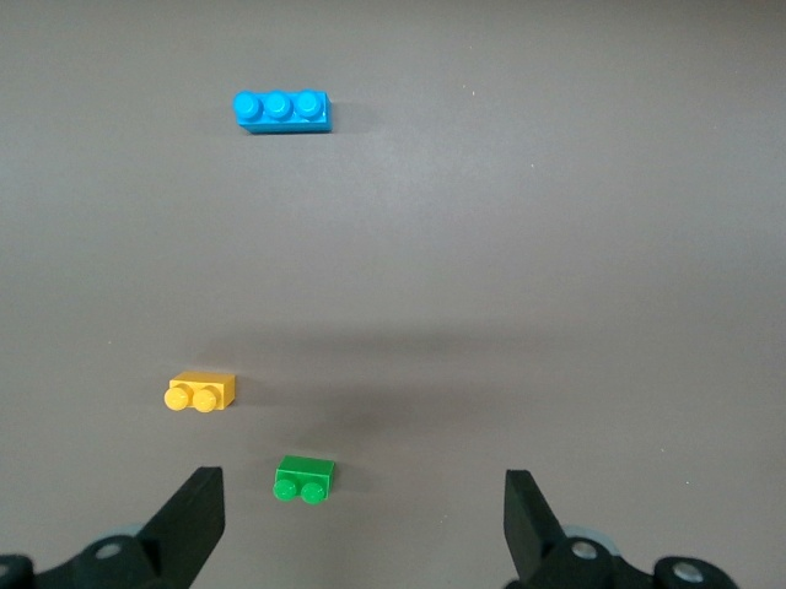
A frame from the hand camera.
Distance, the small yellow two-stud plastic block at column 205, row 392 to the green brick at column 301, row 477, in mm? Answer in JSON.
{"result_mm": 147}
Could you tell me the width of the green brick at column 301, row 477, in mm? Answer in JSON.
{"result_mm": 64}
How much does the blue three-stud brick at column 276, row 111 measure along its longest side, in mm? Answer in JSON.
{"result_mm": 96}
Quick question, how long is the small yellow two-stud plastic block at column 205, row 392, in mm? Answer in JSON.
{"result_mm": 71}
